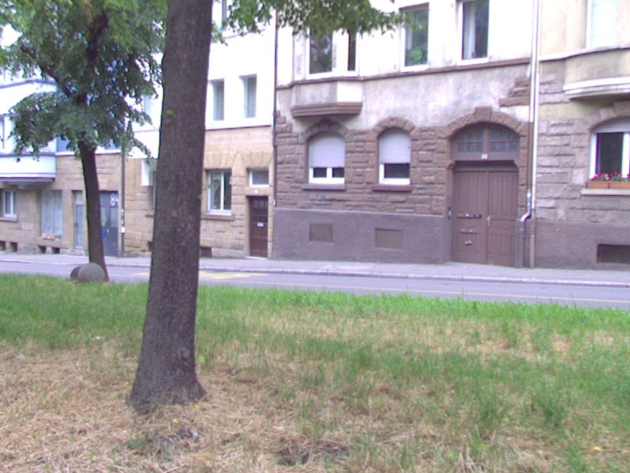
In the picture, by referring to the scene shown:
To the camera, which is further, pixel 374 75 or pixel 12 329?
pixel 374 75

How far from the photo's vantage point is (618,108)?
17.1 meters

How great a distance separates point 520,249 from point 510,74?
14.4ft

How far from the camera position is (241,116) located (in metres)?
25.2

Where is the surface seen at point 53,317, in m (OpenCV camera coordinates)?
(-3.12, 0.93, 8.37)

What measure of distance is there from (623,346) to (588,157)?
12517mm

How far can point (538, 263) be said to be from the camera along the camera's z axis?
18323 millimetres

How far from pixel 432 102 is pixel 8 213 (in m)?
25.2

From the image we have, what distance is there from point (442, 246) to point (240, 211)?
313 inches

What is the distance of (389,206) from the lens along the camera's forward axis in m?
21.2

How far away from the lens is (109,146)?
1308cm

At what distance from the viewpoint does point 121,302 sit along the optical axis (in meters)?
9.67

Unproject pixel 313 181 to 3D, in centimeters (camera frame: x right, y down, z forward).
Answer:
(-8, -174, 2318)

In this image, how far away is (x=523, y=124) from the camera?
18.6 m

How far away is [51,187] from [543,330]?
98.9 ft

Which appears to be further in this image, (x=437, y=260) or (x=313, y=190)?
(x=313, y=190)

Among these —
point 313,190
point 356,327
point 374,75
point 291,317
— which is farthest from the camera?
point 313,190

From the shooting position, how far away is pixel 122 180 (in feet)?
96.6

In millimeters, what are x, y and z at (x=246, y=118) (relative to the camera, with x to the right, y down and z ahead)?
(-2489, -4118, 25532)

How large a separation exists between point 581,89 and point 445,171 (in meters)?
4.17

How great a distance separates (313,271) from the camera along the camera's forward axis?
1992cm

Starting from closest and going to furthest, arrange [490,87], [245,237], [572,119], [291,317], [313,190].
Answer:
[291,317] < [572,119] < [490,87] < [313,190] < [245,237]

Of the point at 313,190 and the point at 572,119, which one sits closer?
the point at 572,119
